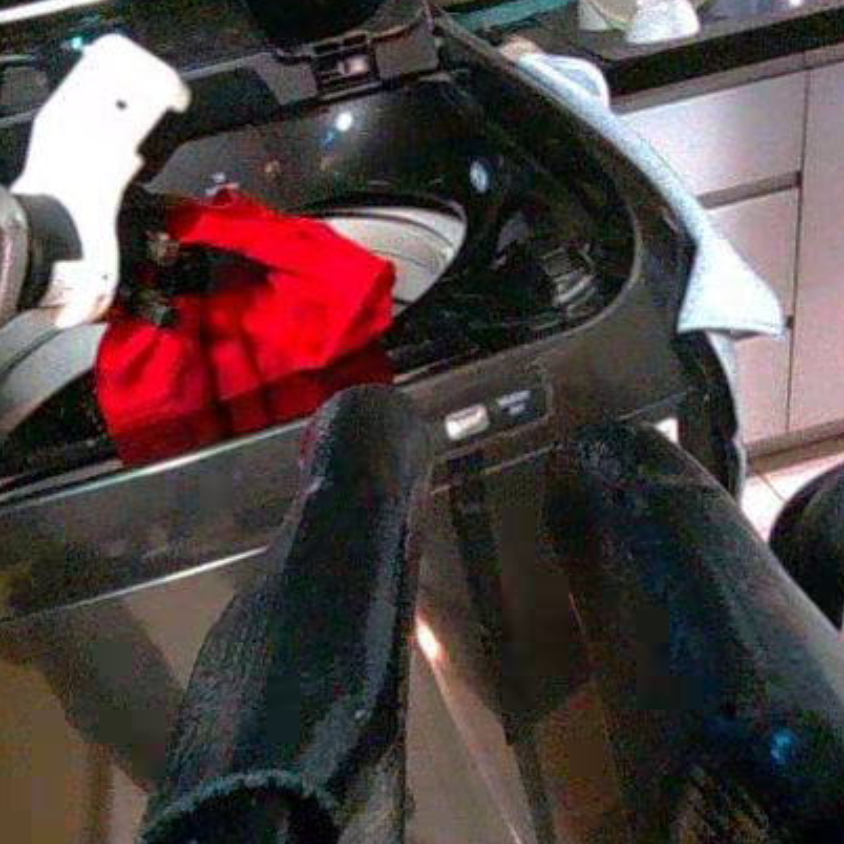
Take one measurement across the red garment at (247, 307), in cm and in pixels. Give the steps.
Real span ≈ 15.3 cm
Edge pixels: (99, 352), (391, 264)
Span in the image = √((391 - 99)² + (352 - 264)²) = 305 px
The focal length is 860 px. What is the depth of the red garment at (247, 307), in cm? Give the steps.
Depth = focal length × real span / span in the image = 860 × 15.3 / 305 = 43.1 cm
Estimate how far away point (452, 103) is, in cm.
61.1
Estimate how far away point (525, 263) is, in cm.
43.1
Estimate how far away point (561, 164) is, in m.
0.454
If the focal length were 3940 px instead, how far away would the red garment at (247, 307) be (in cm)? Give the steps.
Depth = focal length × real span / span in the image = 3940 × 15.3 / 305 = 197.6 cm
